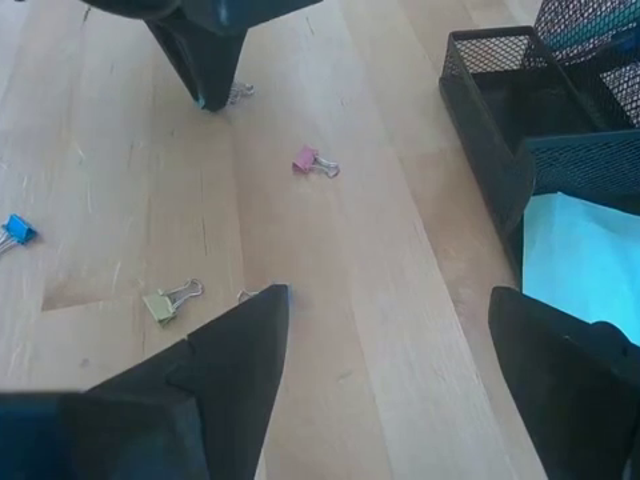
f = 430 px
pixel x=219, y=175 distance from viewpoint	0.249 metres
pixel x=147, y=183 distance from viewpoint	0.248 metres
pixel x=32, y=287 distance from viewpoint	0.215 metres
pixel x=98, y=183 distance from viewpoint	0.250 metres
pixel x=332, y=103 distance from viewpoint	0.279 metres
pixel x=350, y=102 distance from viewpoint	0.279 metres
